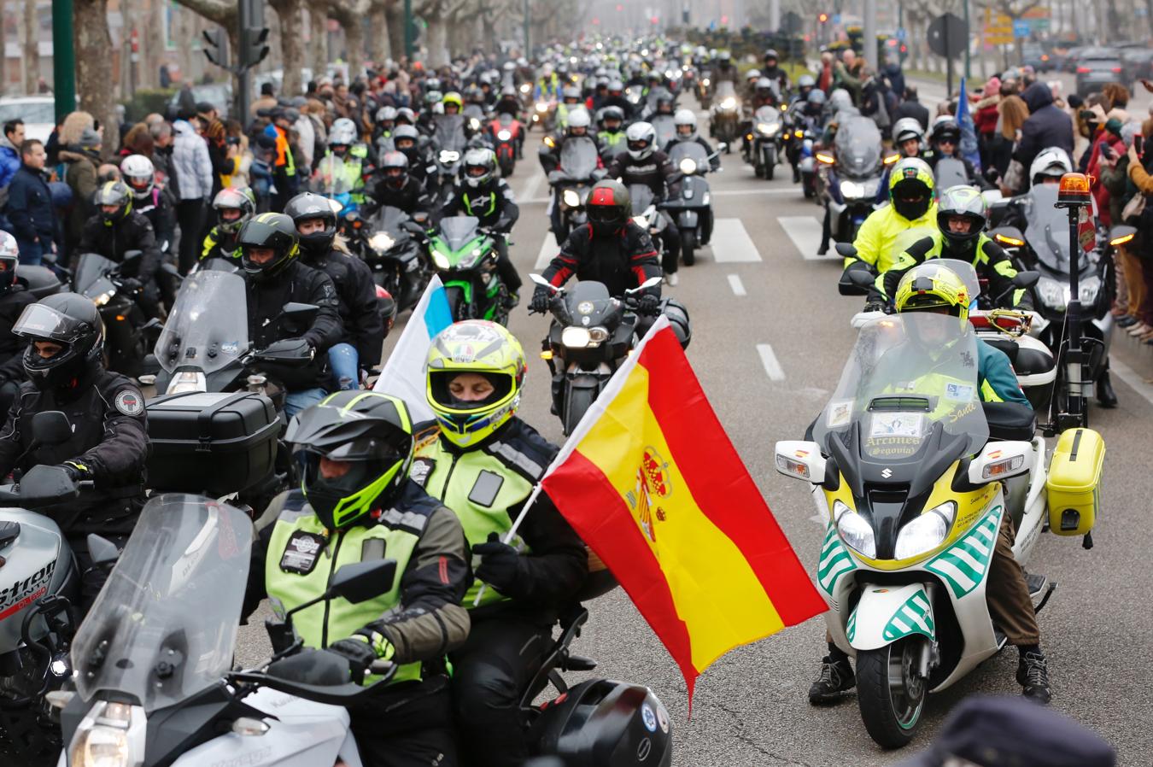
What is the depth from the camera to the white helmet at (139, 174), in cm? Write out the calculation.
Edge pixels: (138, 154), (138, 198)
True size across the view ≈ 36.2 cm
Size in the image = 198 - 154 = 44 px
Focal length ≈ 1780 px
Depth = focal length * true size / size in the image = 1780 * 36.2 / 44 = 1464.5 cm
